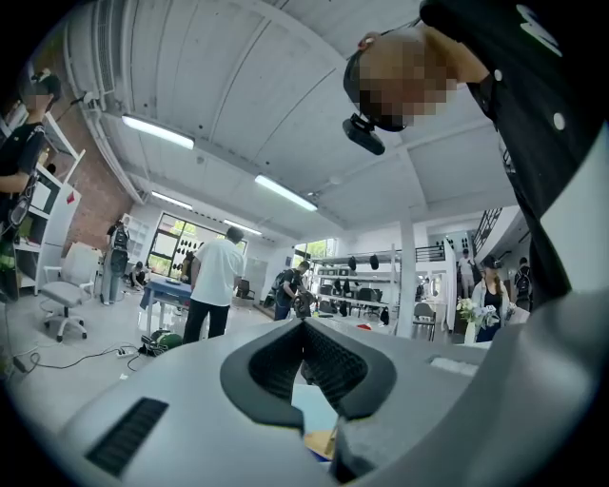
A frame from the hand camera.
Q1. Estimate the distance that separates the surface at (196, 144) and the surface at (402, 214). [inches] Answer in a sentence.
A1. The 3D distance between the surface at (196, 144) and the surface at (402, 214) comes to 158.3 in.

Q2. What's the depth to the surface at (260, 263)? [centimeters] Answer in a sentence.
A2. The surface at (260, 263) sits 563.8 cm from the camera.

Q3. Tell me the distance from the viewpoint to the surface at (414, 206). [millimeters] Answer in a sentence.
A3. The estimated depth of the surface at (414, 206) from the camera is 2518 mm.

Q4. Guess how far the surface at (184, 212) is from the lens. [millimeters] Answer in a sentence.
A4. The estimated depth of the surface at (184, 212) from the camera is 4180 mm.

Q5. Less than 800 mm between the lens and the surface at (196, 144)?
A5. No

